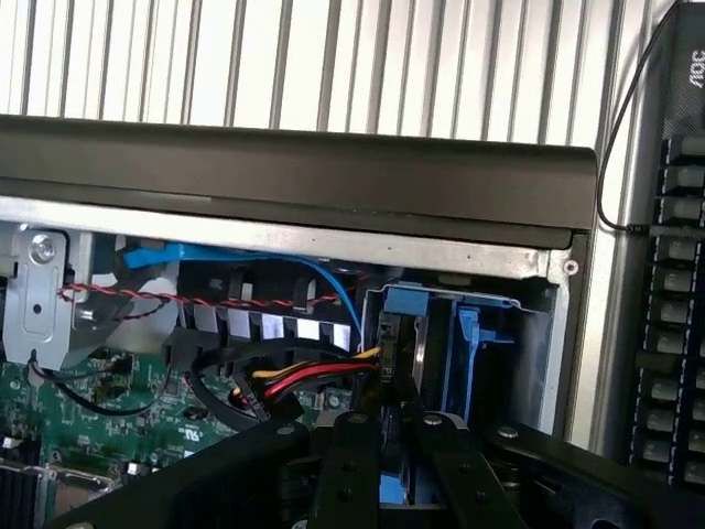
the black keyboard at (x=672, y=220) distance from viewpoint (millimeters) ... 266
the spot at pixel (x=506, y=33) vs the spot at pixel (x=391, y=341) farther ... spot at pixel (x=506, y=33)
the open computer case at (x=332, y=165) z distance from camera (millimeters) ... 160
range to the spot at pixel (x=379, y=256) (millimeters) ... 157
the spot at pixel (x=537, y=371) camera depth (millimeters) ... 184
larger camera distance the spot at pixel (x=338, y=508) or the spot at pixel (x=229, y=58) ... spot at pixel (x=229, y=58)
